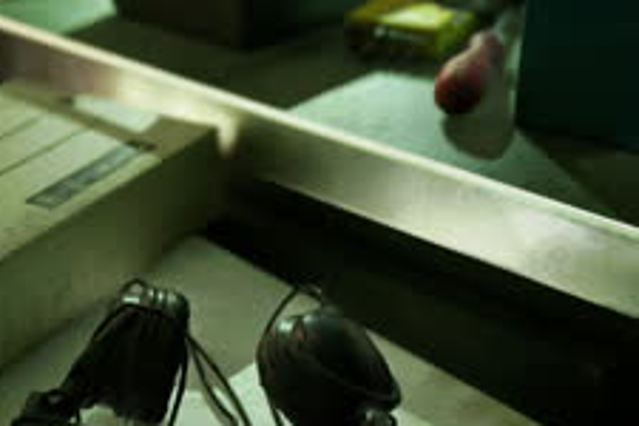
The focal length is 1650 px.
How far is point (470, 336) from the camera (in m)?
0.998
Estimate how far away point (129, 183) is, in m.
0.992
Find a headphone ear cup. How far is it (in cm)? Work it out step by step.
Pixel: (325, 373)
Edge pixels: (262, 339), (393, 407)
Apparent size = sqrt((393 - 262)**2 + (407 - 339)**2) = 148 px
Actual size ~ 7.7 cm
Depth = focal length * actual size / apparent size = 1650 * 7.7 / 148 = 85.8 cm
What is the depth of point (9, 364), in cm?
95.4
